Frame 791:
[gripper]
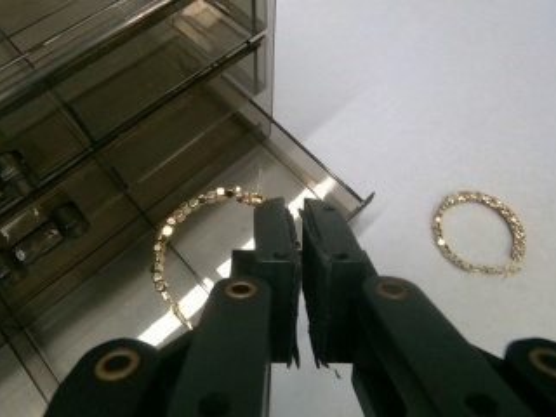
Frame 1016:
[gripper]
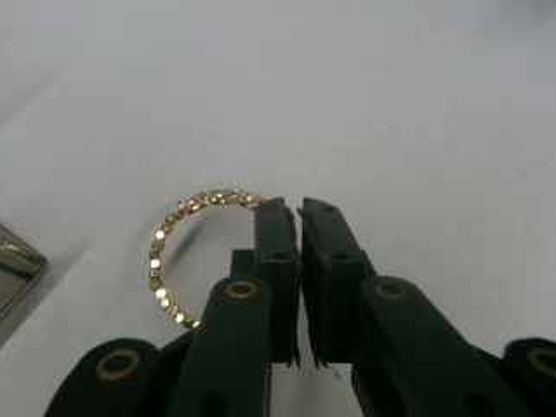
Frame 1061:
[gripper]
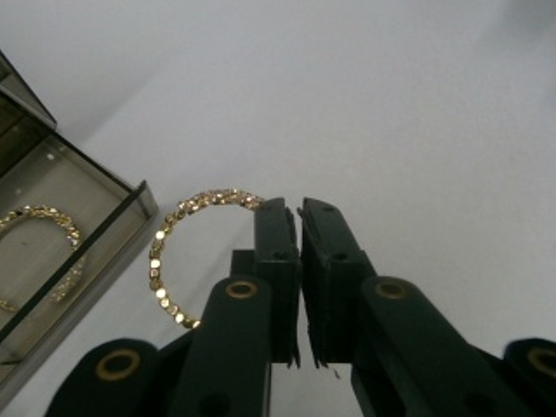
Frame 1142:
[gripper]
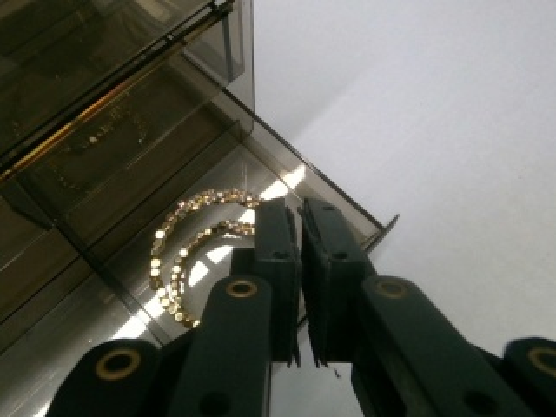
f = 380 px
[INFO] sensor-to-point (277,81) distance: 175 millimetres.
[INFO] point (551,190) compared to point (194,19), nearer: Point (194,19).
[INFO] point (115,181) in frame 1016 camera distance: 132 millimetres.
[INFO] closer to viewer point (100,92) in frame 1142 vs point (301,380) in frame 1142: Point (100,92) in frame 1142.
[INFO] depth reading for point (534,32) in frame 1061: 233 millimetres.
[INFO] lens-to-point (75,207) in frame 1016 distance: 126 millimetres.
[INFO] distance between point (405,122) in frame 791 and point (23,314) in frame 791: 216 millimetres.
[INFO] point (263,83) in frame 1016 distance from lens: 154 millimetres.
